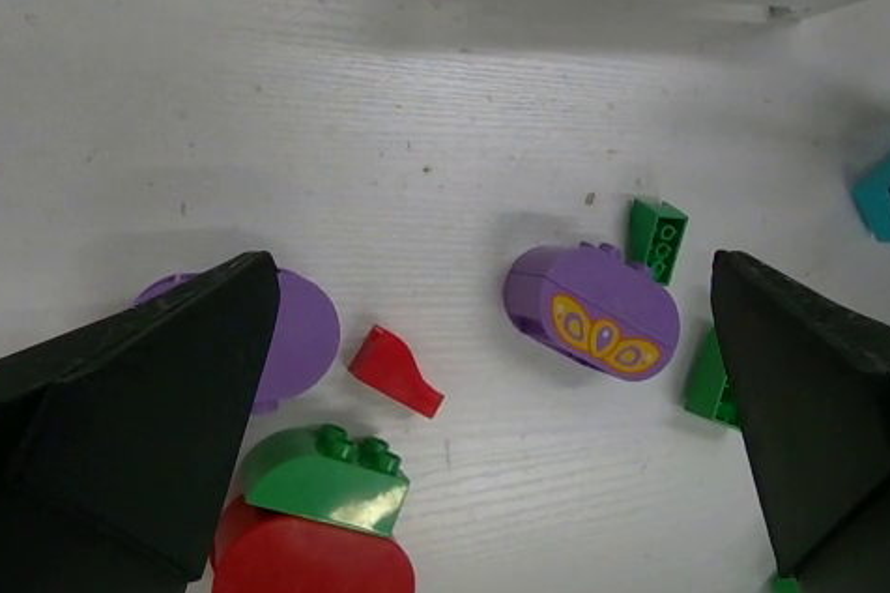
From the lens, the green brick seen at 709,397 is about 0.30 meters away.
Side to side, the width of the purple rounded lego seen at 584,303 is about 0.04 meters.
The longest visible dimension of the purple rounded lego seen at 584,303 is 0.07 meters.
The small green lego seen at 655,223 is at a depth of 0.30 meters.
